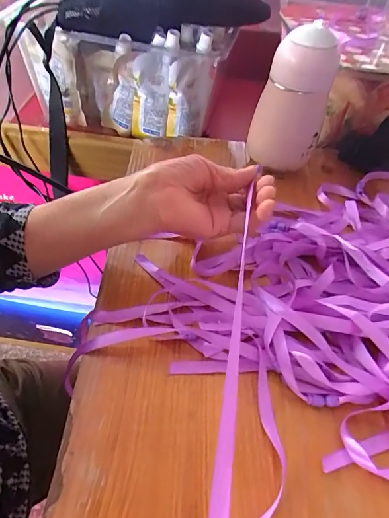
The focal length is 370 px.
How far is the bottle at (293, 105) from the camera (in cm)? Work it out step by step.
Opposite edges: (321, 20), (271, 170)
Physical span ~ 17.3 cm
Apparent span = sqrt((321 - 271)**2 + (170 - 20)**2) = 158 px
Depth = focal length * physical span / apparent span = 370 * 17.3 / 158 = 40.5 cm
